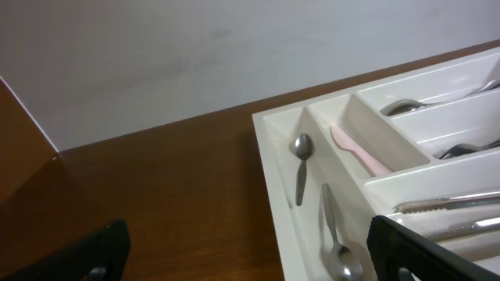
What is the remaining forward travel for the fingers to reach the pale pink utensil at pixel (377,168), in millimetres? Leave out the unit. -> 201
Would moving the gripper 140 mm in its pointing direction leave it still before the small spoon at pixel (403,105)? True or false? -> True.
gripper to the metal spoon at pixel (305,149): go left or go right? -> right
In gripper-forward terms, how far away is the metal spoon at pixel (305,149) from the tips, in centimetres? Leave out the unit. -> 26.9
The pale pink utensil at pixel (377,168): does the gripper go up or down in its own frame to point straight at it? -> down
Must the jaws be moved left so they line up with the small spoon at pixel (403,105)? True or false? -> False.
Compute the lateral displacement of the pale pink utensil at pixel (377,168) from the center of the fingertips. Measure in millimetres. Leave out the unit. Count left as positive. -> -161
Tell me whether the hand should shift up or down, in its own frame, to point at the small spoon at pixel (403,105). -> down
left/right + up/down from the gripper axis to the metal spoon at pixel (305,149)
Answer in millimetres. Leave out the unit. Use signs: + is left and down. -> [-83, 108]
